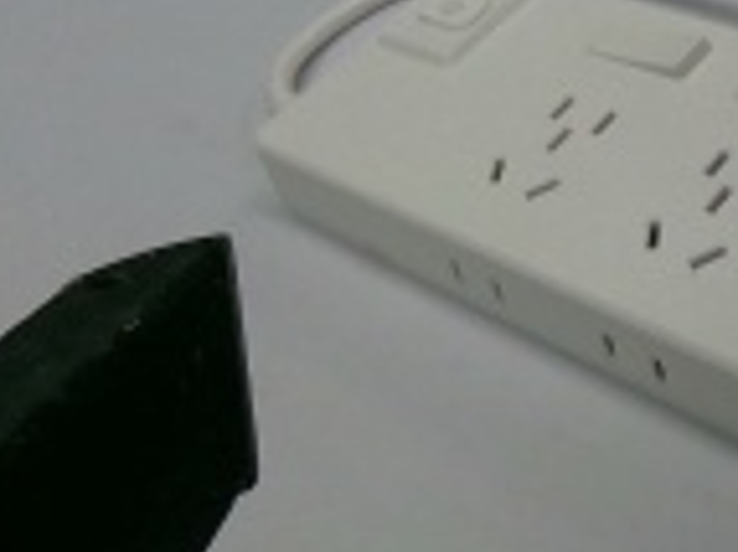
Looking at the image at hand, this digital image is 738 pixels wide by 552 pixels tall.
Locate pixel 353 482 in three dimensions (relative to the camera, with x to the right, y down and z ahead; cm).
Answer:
(-0.2, 4.2, 24.2)

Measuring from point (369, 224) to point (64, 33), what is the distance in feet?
0.617

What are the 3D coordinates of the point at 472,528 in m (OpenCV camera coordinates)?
(0.021, 0.049, 0.224)

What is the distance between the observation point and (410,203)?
0.257 meters

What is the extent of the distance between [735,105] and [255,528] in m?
0.135

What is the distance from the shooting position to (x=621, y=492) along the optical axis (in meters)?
0.216

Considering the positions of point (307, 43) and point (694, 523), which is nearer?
point (694, 523)

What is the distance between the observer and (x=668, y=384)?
21.6 centimetres

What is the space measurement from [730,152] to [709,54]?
0.035 m

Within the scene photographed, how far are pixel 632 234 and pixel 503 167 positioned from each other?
0.039 m

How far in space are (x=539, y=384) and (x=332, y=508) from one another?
4.9 cm

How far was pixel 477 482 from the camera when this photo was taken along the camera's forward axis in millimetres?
231

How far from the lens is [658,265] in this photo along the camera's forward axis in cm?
21.8

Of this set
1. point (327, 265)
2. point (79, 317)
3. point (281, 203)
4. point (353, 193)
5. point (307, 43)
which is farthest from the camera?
point (307, 43)

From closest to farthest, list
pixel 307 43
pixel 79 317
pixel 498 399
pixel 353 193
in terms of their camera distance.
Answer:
pixel 79 317 < pixel 498 399 < pixel 353 193 < pixel 307 43

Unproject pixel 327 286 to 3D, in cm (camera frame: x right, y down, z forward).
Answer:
(-0.9, 0.2, 28.5)

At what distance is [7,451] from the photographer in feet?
0.233

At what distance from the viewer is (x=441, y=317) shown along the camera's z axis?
26.4 cm

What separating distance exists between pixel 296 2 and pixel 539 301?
0.183m

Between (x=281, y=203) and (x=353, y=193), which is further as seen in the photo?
(x=281, y=203)

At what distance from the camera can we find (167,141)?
1.146 feet

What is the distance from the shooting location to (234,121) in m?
0.346

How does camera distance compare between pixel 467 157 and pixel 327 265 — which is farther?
pixel 327 265
